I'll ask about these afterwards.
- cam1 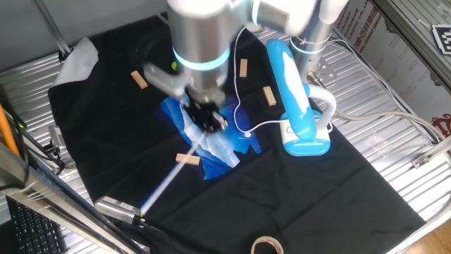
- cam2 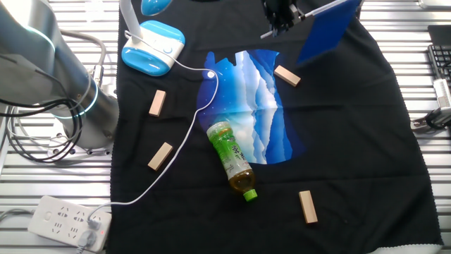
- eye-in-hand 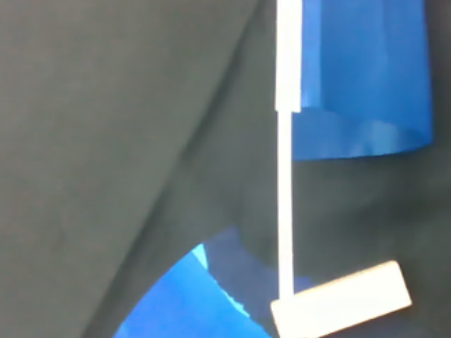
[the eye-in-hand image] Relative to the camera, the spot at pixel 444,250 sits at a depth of 0.344 m.
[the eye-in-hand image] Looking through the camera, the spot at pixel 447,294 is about 0.343 m away.
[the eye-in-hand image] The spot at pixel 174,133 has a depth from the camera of 0.363 m.
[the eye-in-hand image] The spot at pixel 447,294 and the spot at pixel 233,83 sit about 0.172 m from each other.
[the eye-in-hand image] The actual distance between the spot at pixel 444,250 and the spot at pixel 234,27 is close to 0.176 m.
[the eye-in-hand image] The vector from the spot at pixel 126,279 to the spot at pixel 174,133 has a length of 0.087 m.
